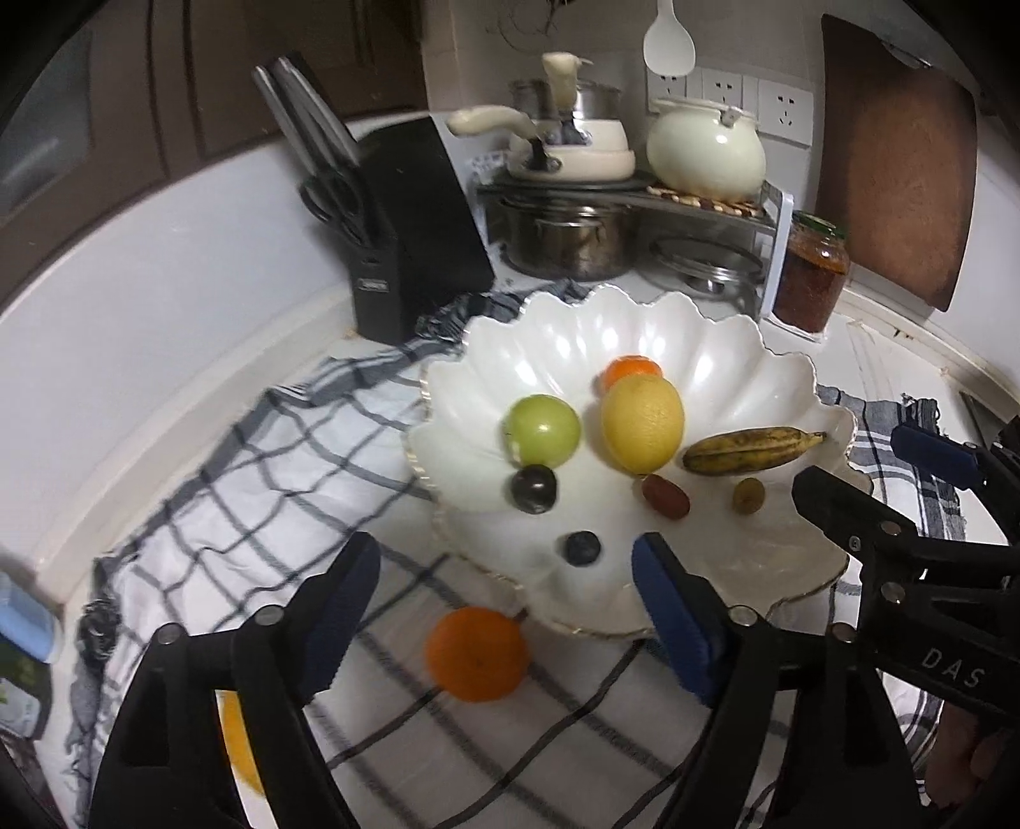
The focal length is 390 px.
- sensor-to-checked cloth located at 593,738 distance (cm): 14.4
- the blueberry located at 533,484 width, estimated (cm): 2.7
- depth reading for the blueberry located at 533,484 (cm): 21.8
